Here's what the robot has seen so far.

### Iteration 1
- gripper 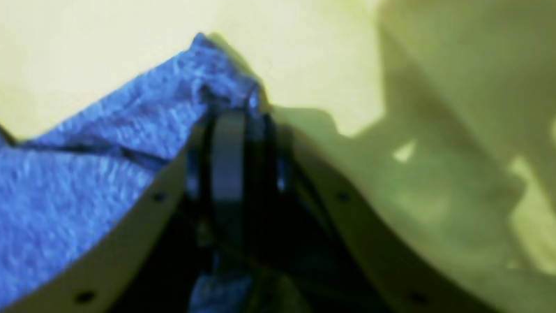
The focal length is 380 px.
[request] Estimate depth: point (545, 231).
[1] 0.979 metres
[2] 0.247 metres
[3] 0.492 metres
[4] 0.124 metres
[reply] 4
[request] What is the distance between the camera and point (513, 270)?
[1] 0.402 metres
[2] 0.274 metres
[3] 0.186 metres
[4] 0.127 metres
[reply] 4
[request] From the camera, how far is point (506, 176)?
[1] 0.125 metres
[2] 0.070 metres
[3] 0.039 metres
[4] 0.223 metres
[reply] 1

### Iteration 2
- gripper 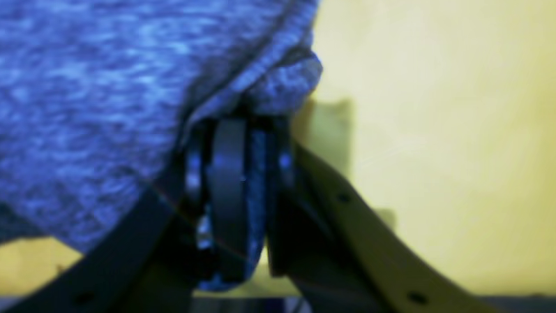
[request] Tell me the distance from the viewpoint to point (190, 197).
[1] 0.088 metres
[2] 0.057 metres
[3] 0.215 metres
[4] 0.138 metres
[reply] 1
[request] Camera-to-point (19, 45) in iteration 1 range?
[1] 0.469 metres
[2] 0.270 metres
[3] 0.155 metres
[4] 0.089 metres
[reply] 3
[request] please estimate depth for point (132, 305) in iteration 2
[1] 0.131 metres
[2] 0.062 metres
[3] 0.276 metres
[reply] 2
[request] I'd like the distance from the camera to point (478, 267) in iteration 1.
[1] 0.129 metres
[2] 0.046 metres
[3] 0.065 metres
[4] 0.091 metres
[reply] 1
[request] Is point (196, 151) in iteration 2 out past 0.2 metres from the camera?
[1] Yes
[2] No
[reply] 2
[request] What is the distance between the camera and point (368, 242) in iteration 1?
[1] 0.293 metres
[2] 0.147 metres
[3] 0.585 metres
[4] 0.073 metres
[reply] 4
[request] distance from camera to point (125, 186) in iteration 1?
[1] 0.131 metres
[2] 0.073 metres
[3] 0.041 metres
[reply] 1
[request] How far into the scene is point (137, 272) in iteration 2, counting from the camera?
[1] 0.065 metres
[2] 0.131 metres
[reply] 1
